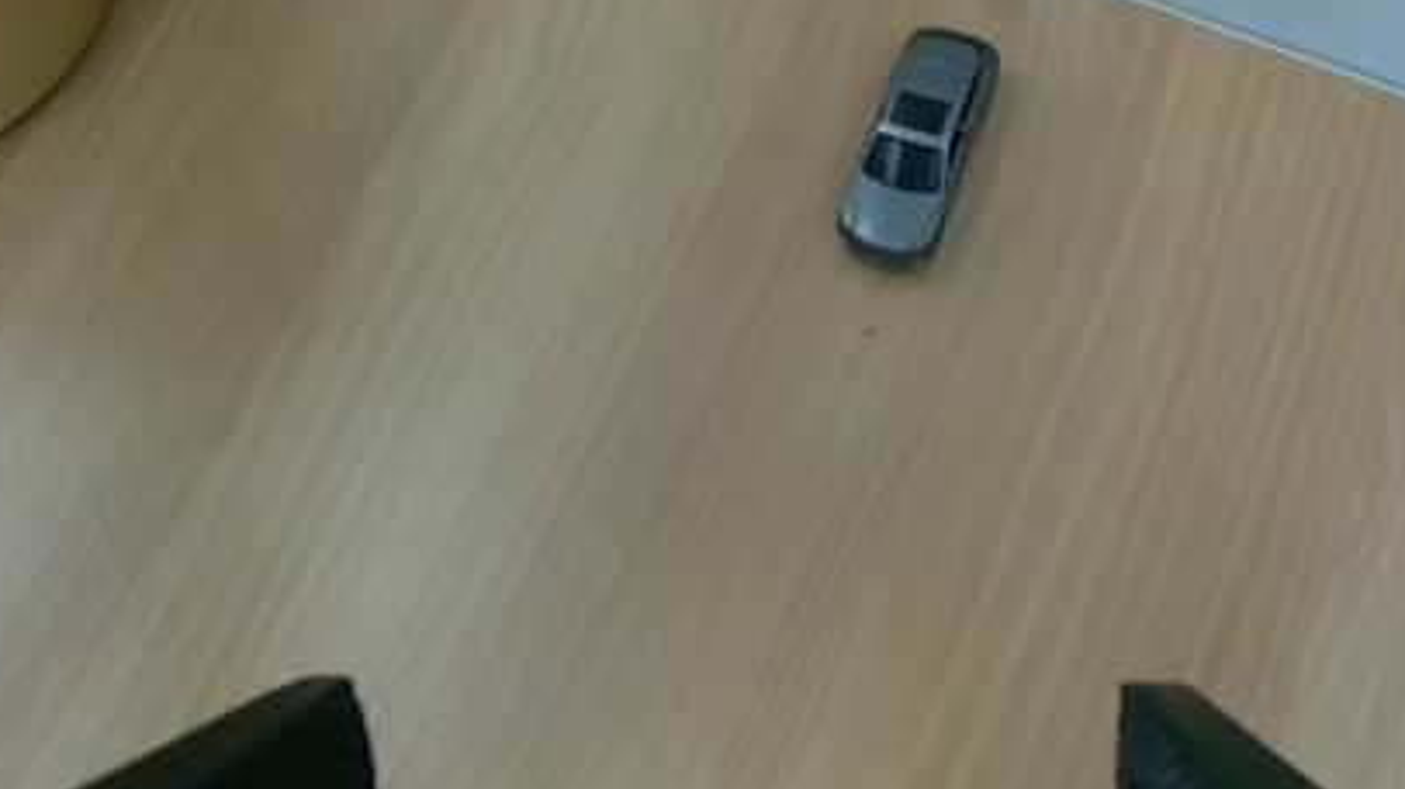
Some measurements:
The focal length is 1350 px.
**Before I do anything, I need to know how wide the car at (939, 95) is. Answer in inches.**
It's about 1.0 in across.

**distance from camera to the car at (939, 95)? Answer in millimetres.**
Somewhere near 344 mm.

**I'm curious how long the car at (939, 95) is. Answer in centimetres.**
It's 6.6 cm long.

